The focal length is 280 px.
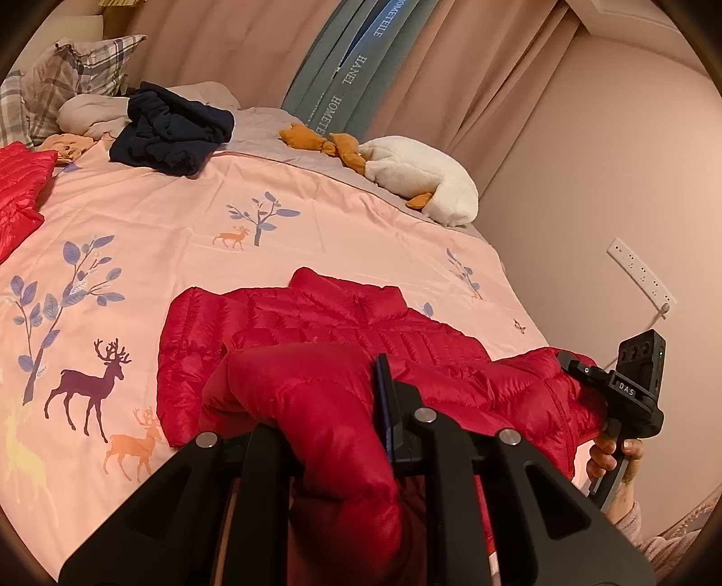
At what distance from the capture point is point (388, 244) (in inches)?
27.60

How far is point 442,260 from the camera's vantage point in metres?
0.799

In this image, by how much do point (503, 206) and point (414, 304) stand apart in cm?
130.0

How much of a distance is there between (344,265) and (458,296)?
312 millimetres

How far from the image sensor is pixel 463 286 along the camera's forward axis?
2.387 ft

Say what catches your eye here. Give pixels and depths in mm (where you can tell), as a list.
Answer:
- navy garment (171, 130): 432 mm
- white goose plush (419, 180): 857 mm
- red puffer jacket (325, 323): 347 mm
- wall (609, 180)
- pink bedspread (190, 225): 404 mm

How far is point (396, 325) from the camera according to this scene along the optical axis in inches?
16.51

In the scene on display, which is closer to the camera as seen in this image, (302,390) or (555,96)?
(302,390)

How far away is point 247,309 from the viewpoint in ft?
0.914

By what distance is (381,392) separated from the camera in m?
0.092

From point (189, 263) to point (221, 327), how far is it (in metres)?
0.174

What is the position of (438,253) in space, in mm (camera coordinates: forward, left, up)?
(822, -247, 121)

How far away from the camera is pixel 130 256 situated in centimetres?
29.4

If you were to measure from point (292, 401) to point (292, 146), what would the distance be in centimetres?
97.0

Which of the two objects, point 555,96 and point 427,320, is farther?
point 555,96

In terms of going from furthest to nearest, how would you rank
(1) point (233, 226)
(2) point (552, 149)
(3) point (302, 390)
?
(2) point (552, 149)
(1) point (233, 226)
(3) point (302, 390)

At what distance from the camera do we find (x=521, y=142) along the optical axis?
1338 millimetres

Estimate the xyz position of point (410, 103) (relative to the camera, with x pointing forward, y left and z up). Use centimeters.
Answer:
(118.2, -27.3, 98.1)
